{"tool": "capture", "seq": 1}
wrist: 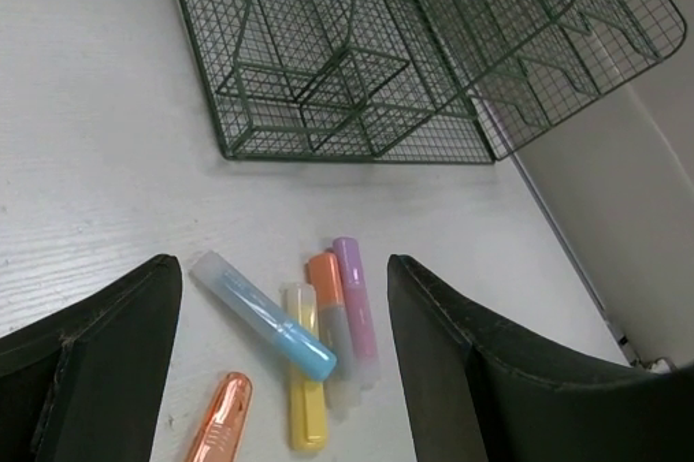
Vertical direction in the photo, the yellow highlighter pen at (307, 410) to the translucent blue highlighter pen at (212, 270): up.
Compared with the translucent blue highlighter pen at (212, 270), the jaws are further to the right in the image.
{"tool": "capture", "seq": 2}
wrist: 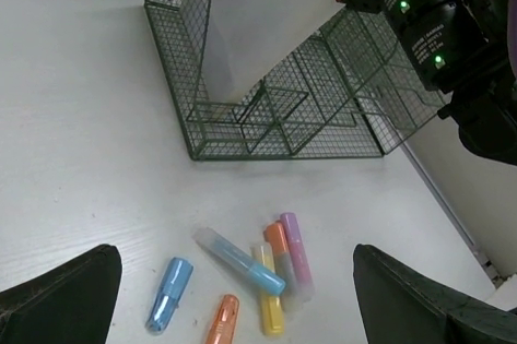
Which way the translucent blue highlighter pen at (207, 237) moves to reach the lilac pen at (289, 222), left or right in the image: right.
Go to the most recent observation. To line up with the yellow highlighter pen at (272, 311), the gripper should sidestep right.
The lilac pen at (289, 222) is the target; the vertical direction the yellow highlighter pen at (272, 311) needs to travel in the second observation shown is up.
